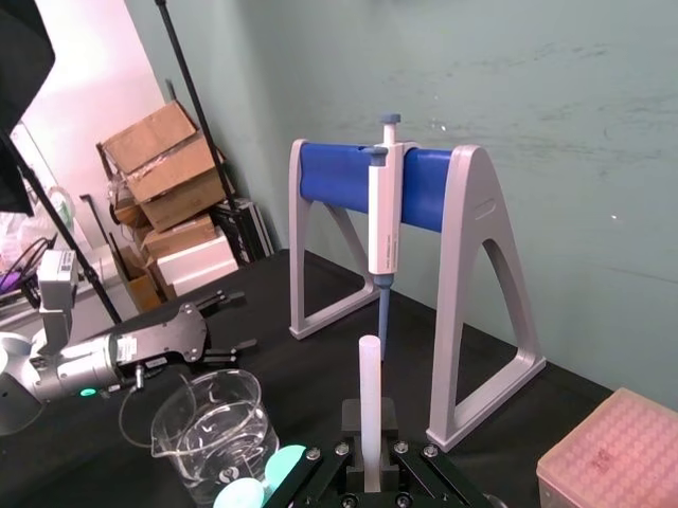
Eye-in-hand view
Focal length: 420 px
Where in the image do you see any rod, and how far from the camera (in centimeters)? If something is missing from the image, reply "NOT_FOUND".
(369, 402), 14.7 cm
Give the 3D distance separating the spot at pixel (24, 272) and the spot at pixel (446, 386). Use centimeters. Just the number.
121.6
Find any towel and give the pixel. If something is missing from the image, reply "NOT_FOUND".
NOT_FOUND
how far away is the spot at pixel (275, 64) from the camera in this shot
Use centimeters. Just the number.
121.2
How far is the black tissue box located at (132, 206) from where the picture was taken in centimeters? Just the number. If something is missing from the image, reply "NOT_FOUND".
NOT_FOUND
